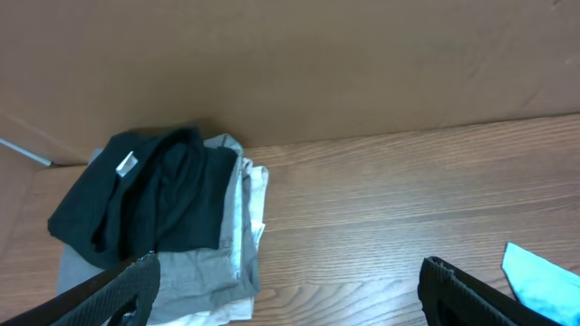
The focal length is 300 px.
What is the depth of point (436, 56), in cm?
37.9
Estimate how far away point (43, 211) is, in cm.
53.5
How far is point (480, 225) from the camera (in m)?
0.458
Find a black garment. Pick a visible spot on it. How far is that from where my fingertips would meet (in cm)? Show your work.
Where the fingertips would meet: pixel (288, 267), depth ≈ 9.5 cm
Black garment: pixel (151, 209), depth ≈ 36.7 cm
Ahead = object depth - fingertip depth = 36.7 - 9.5 = 27.2 cm
Right of the fingertips ≈ -17.4 cm
Down from the fingertips ≈ 2.4 cm
Distance = √(ahead² + right² + down²) = √(27.2² + (-17.4)² + 2.4²) = 32.4 cm
